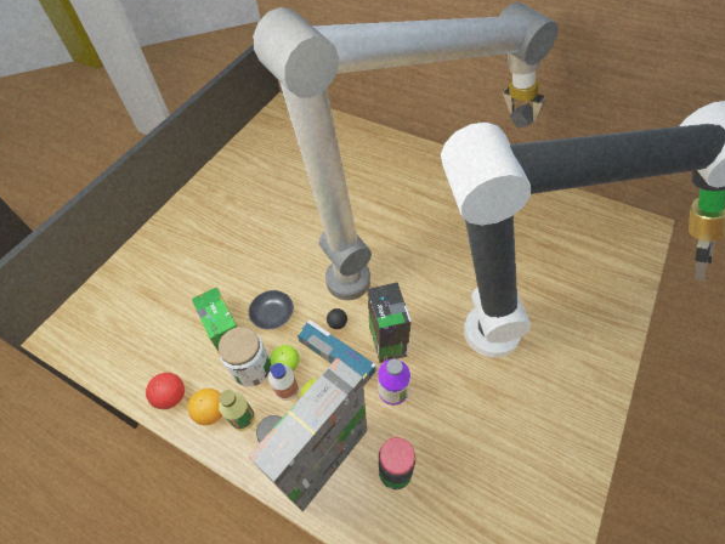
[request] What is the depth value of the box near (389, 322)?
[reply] I'd estimate 93.0 centimetres.
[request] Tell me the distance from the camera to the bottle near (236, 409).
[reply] About 91.0 centimetres.
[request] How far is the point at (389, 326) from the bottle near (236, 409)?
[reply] It comes to 33.6 centimetres.
